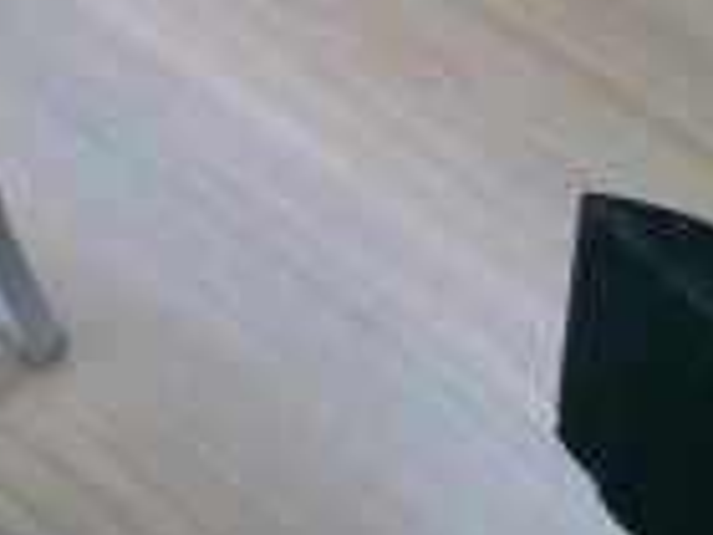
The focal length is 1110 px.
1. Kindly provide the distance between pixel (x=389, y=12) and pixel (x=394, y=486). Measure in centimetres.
15.8 centimetres
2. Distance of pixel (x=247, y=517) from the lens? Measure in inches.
11.6 inches
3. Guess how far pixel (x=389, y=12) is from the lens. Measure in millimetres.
371 millimetres
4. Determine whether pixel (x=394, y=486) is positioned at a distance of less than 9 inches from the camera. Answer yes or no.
No
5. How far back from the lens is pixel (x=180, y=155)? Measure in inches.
13.2 inches
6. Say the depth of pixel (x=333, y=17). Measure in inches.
14.4 inches
